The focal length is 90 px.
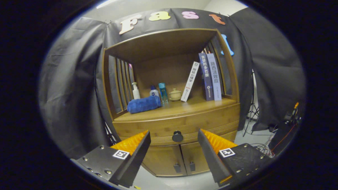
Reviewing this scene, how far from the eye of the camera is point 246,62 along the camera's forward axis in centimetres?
76.8

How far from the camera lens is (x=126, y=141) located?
0.311 feet

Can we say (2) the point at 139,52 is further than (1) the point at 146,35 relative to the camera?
Yes

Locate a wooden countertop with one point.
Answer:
(189,105)

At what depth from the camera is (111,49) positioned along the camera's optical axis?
1.171 ft

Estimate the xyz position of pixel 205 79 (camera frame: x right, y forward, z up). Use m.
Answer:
(0.181, 0.431, 0.090)

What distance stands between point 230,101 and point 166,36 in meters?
0.473

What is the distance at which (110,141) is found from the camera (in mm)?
612

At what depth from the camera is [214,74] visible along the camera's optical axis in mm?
393

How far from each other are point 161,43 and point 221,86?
0.451 m

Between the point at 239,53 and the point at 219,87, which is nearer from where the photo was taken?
the point at 219,87

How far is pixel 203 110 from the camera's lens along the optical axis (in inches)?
12.56

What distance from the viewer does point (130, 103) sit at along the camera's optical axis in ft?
1.424

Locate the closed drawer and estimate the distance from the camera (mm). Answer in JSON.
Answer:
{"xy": [176, 126], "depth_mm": 318}

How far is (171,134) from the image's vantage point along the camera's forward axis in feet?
1.058

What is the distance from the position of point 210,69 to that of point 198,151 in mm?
459

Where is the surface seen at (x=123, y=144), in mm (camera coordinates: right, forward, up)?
(-57, 85, -68)

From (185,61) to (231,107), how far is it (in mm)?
583
